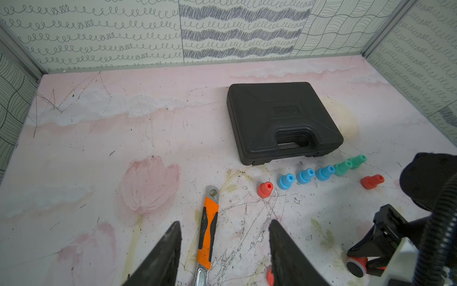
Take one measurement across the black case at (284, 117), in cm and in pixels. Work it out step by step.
Physical span ≈ 18.6 cm
Endpoints: (279, 83), (290, 157)
Apparent span = √((290 - 279)² + (157 - 83)²) = 75 px
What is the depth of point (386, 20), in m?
0.634
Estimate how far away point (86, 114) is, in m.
0.372
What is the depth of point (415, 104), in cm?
61.7
